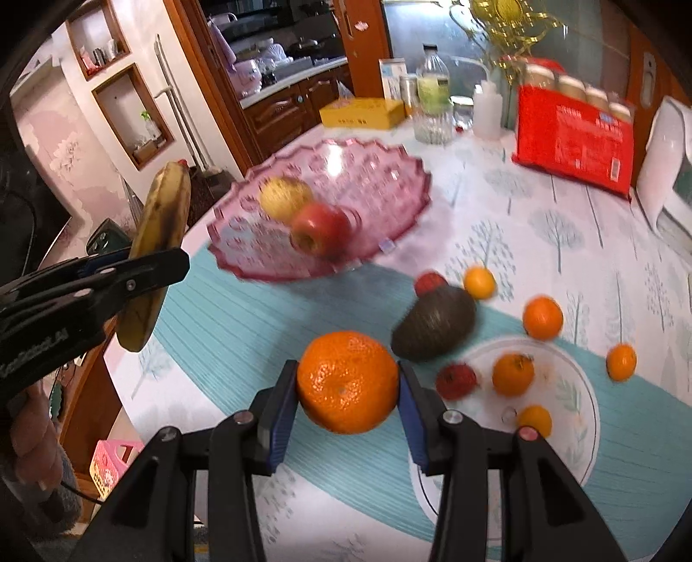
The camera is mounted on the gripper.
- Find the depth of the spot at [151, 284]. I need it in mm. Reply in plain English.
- From the viewpoint of this photo, the spot at [151, 284] is 100 mm away.
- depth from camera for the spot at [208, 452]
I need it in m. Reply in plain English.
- In this image, the depth of the spot at [208, 452] is roughly 0.064 m.
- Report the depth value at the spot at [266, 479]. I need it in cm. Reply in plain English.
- From the lens, the spot at [266, 479] is about 19.8 cm away.
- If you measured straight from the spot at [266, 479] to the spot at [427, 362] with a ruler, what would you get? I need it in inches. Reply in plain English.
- The vector from the spot at [266, 479] to the spot at [427, 362] has a length of 7.5 in.
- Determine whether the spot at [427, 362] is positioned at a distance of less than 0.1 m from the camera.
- nope
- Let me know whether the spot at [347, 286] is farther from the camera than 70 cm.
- nope
